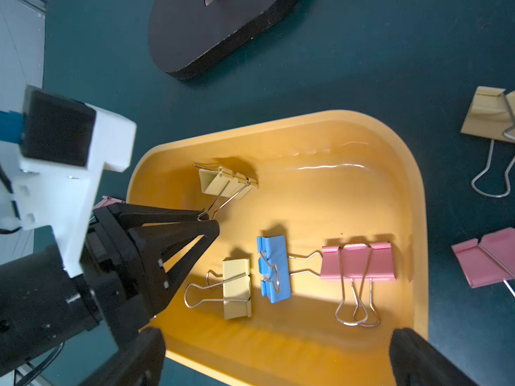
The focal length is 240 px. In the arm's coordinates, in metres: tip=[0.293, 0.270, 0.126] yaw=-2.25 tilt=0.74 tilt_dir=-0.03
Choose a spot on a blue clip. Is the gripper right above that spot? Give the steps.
Blue clip: pixel (273, 266)
Where the gripper would land: (339, 288)
Gap right in the image ≈ -0.055 m
Gap up in the image ≈ 0.015 m
Image right, in the arm's axes = (cos(yaw), sin(yaw)) = (cos(-2.25), sin(-2.25)) = (-0.628, -0.778)
Image up, in the arm's axes = (-sin(yaw), cos(yaw)) = (0.778, -0.628)
Move = gap right · image right + gap up · image up = -0.055 · (-0.628, -0.778) + 0.015 · (0.778, -0.628) = (0.046, 0.033) m
Goal = tip + move = (0.293, 0.270) + (0.046, 0.033) = (0.339, 0.303) m
Length of the move = √(0.046² + 0.033²) = 0.057 m
Lined up (within 0.02 m)? 0.057 ≥ 0.02, so no
